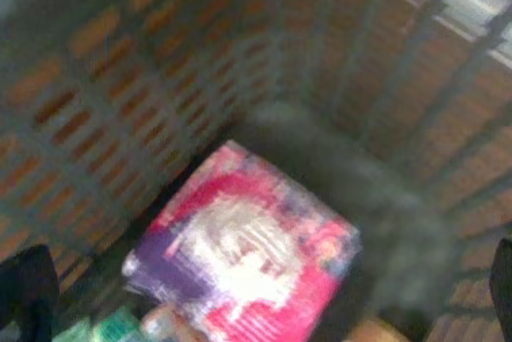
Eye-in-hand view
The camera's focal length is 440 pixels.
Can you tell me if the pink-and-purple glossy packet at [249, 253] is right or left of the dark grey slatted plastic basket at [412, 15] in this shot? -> left
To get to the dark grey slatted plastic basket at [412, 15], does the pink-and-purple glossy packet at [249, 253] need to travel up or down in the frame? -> up
